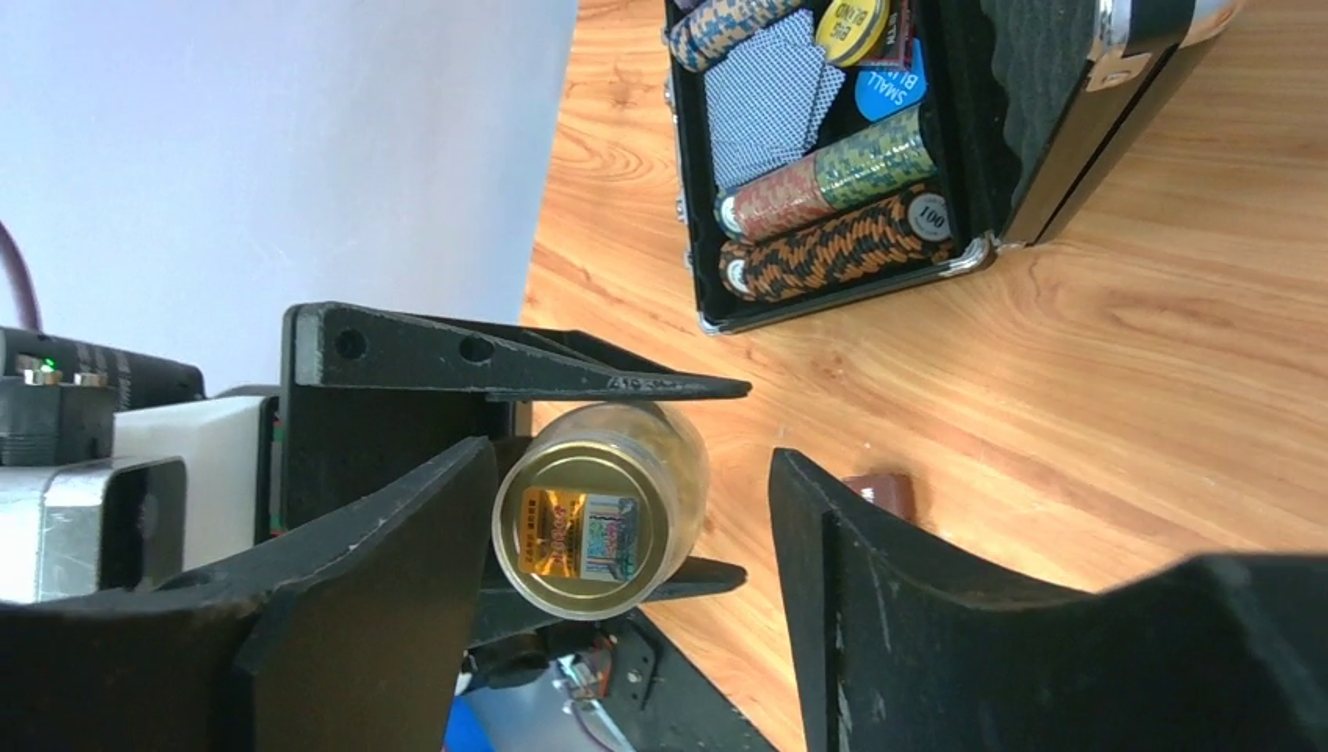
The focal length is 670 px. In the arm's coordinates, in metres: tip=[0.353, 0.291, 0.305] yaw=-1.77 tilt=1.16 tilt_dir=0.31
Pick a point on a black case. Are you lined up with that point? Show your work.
Black case: at (1053, 71)
Spot straight below the gripper: (630, 453)
Gap right in the image ≈ 0.035 m
Gap up in the image ≈ 0.130 m
Image right, in the arm's axes = (cos(yaw), sin(yaw)) = (cos(-1.77), sin(-1.77)) = (-0.198, -0.980)
Image up, in the arm's axes = (-sin(yaw), cos(yaw)) = (0.980, -0.198)
Move = gap right × image right + gap up × image up = 0.035 × (-0.198, -0.980) + 0.130 × (0.980, -0.198) = (0.120, -0.060) m
Target = tip + move = (0.353, 0.291) + (0.120, -0.060) = (0.473, 0.231) m
Distance to move = √(0.120² + (-0.060)²) = 0.134 m
Lined up (within 0.02 m)? 0.134 ≥ 0.02, so no
